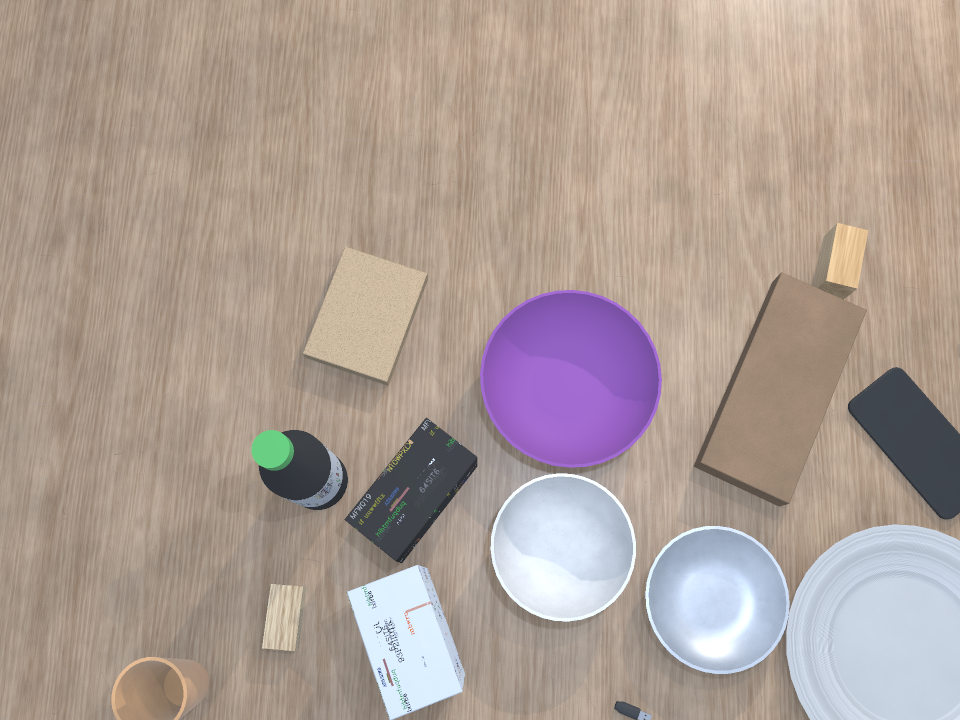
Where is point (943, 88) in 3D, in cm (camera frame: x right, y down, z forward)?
(52.0, -30.5, 107.8)

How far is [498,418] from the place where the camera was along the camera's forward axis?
959 mm

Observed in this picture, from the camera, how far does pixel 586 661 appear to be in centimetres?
93.6

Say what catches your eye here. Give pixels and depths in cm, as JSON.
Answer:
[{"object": "box", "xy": [366, 315], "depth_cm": 99.5}, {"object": "bottle", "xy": [300, 468], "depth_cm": 80.3}]

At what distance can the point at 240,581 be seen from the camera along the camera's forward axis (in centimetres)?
95.3

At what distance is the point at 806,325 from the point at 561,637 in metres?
0.400

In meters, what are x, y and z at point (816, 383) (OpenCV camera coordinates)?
(0.338, 0.024, 0.965)

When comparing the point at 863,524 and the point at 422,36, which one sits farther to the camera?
the point at 422,36

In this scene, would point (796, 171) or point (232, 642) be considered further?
point (796, 171)

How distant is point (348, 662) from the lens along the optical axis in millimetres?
936

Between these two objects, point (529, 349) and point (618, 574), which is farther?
point (529, 349)

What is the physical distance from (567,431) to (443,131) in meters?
0.361

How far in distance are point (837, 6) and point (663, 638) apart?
28.93 inches

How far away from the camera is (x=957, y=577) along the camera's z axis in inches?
37.20

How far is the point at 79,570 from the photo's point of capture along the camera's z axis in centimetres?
95.5

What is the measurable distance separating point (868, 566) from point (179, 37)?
36.75 inches

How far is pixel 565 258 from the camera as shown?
3.382 feet

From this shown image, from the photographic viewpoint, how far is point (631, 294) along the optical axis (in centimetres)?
102.2
